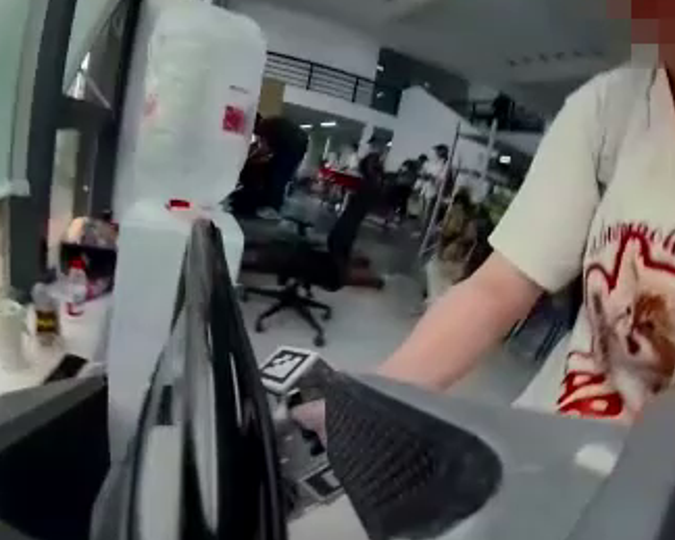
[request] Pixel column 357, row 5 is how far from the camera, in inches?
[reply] 112.2 in
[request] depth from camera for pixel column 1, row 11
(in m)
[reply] 0.297 m
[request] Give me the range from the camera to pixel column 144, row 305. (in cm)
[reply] 60.6 cm
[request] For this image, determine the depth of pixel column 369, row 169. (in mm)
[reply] 1841 mm
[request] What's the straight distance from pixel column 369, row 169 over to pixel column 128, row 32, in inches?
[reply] 62.8 in
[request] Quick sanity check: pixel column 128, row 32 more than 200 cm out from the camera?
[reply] no
